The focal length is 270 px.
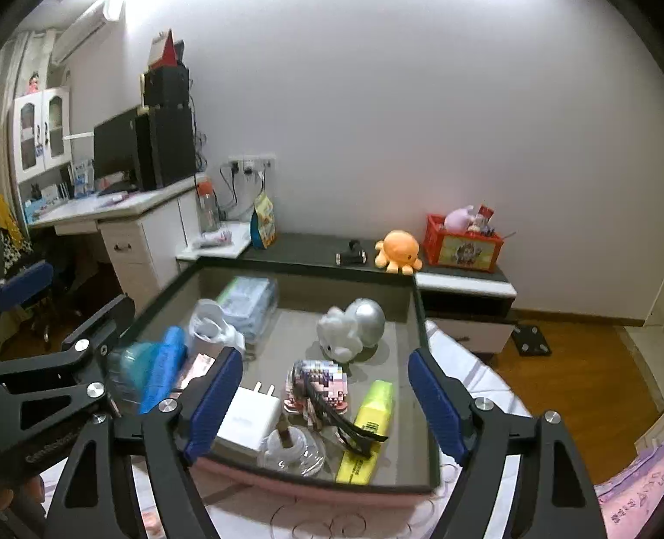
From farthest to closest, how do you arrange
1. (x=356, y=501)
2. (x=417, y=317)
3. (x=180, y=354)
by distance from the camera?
(x=417, y=317) > (x=180, y=354) > (x=356, y=501)

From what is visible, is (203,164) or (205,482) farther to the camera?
(203,164)

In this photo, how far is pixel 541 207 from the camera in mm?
1046

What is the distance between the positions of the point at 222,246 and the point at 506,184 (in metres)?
1.342

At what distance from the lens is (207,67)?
3.026 feet

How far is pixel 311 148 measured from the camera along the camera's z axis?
1.105 meters

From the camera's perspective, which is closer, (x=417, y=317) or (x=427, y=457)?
(x=427, y=457)

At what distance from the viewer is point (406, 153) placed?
106.1cm

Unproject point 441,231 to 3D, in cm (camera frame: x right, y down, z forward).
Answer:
(43.9, -15.6, 100.3)

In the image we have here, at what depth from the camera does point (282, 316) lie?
30.7 cm

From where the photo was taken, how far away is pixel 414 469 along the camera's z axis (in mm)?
139

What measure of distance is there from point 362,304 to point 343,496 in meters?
0.174

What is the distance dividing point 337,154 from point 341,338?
104.3 centimetres

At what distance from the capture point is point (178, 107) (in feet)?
2.922

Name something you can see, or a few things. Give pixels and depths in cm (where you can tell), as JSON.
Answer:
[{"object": "black toothed hair clip", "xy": [344, 421], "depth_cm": 17.3}, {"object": "silver-and-white elephant-shaped figurine", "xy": [351, 326], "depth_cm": 23.3}, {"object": "yellow highlighter pen", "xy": [366, 427], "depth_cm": 17.5}, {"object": "white plug adapter", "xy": [246, 416], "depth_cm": 17.1}, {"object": "clear glass stopper-topped bottle", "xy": [292, 451]}]

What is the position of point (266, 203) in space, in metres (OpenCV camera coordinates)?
(-0.294, -0.300, 1.169)

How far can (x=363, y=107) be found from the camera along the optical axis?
38.80 inches

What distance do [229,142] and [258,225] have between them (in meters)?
0.465
